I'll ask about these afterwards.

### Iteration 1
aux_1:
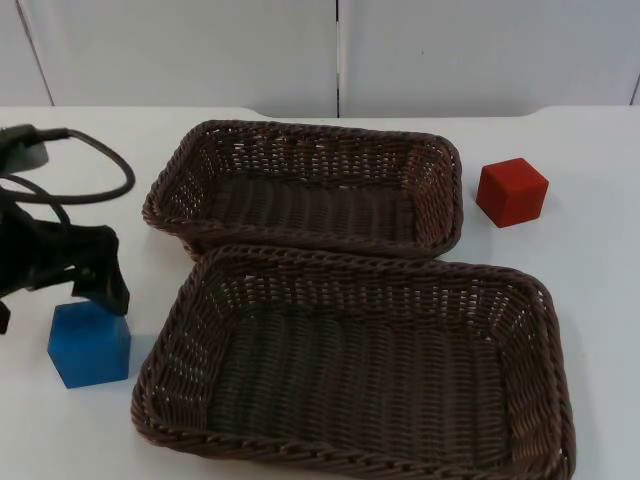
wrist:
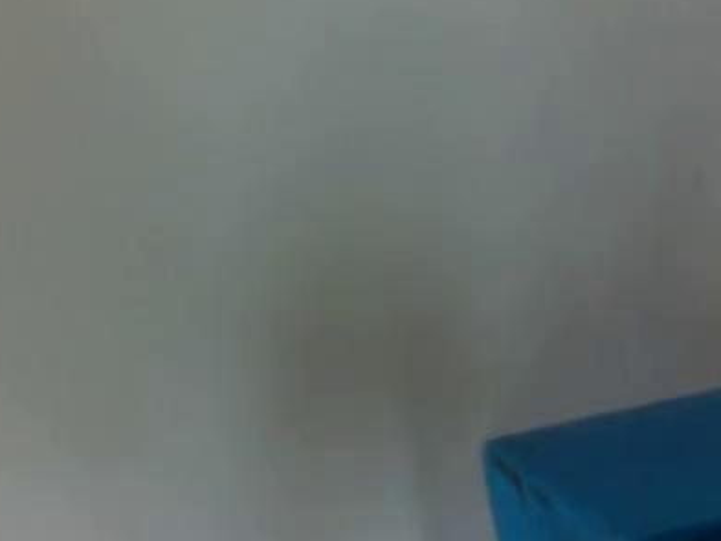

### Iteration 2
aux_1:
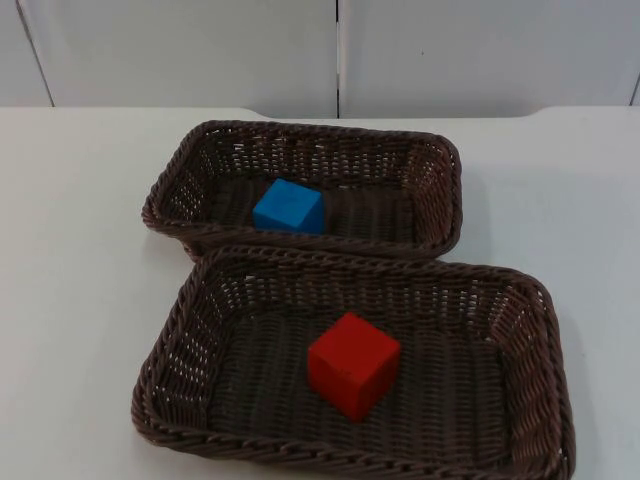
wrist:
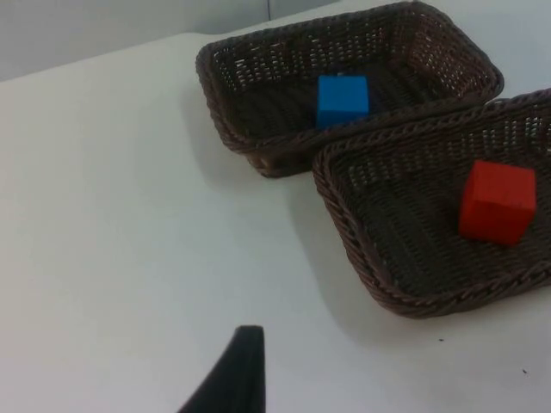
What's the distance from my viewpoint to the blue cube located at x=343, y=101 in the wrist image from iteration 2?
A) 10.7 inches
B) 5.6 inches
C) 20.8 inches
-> C) 20.8 inches
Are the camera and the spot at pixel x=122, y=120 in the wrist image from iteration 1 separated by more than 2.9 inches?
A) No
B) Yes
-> B) Yes
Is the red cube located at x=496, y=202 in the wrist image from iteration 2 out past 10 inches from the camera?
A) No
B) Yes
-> B) Yes
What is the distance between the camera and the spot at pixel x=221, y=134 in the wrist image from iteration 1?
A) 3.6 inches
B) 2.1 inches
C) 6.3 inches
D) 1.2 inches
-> C) 6.3 inches
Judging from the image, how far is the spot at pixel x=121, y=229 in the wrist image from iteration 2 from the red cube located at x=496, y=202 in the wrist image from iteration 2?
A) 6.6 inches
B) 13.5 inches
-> B) 13.5 inches
